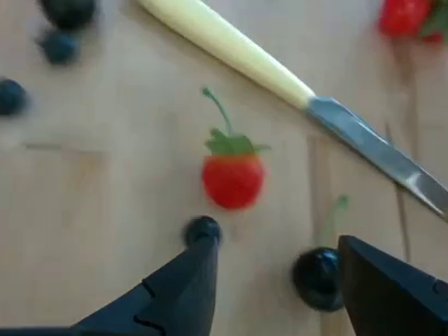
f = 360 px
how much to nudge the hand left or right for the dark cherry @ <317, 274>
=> Right by 0.6 inches.
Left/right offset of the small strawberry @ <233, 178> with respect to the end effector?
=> Left by 0.7 inches.
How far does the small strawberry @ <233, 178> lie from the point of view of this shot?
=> 5.5 inches.
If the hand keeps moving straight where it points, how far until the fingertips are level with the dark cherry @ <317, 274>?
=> 0.7 inches.
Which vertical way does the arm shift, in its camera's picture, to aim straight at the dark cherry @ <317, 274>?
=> Down.
